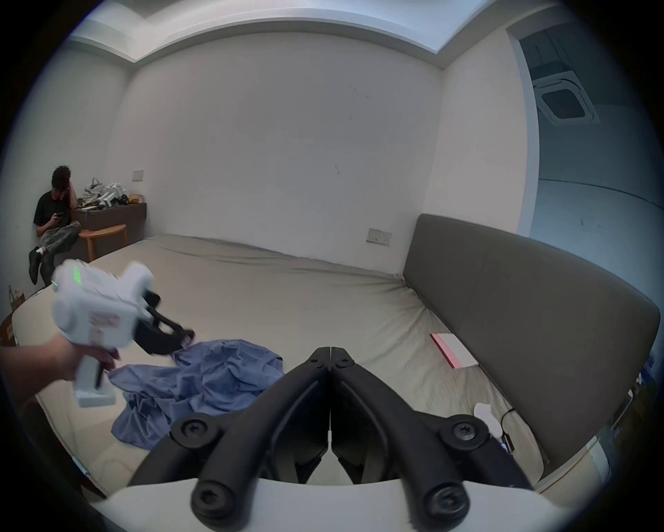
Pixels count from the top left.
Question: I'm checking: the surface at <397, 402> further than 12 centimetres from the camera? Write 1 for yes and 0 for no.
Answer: 0

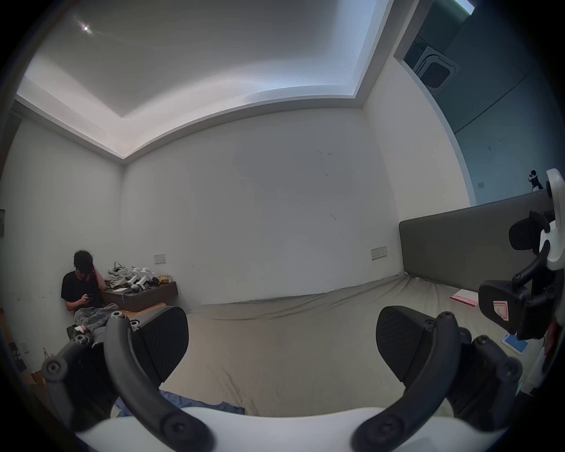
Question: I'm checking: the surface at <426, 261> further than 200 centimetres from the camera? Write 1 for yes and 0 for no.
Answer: 0

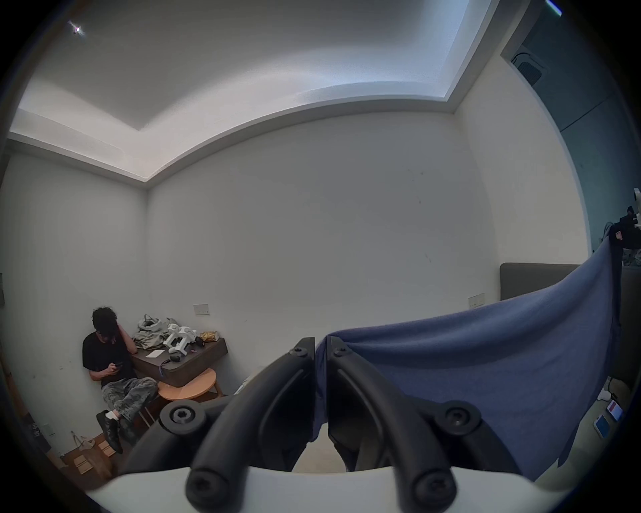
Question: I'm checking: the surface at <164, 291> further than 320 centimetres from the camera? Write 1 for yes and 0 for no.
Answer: 0

